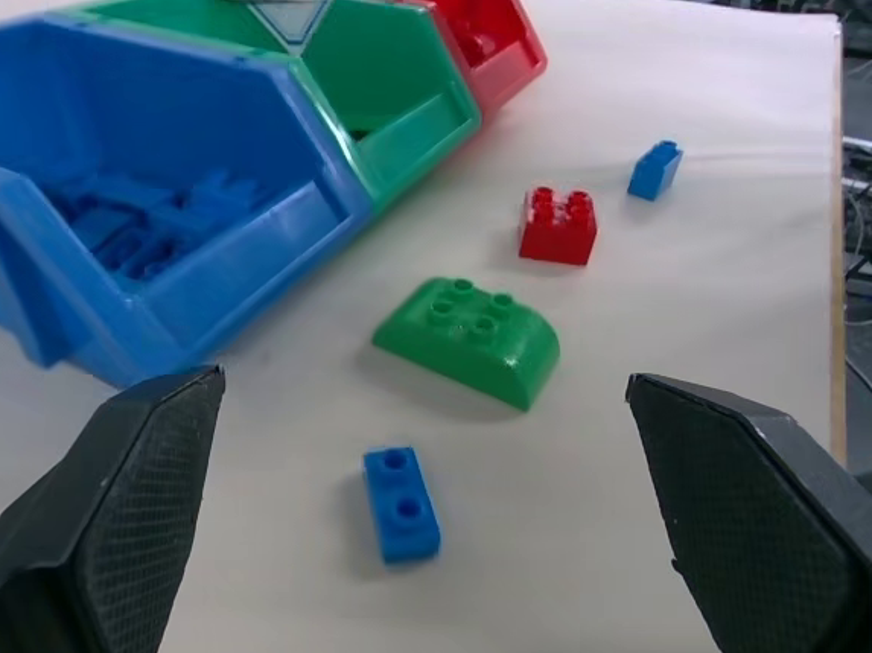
**True or false: the square green block @ (484, 341) is not smaller than the blue block @ (404, 513) in real life?**
True.

**For a loop over y counting down from height-1 in top-left-origin pixel coordinates, which is reached first, the square green block @ (484, 341) or the blue block @ (404, 513)?**
The blue block.

**If the photo were read like a map with north at the top, which of the blue block @ (404, 513) or the square green block @ (484, 341) would be further north?**
The square green block.

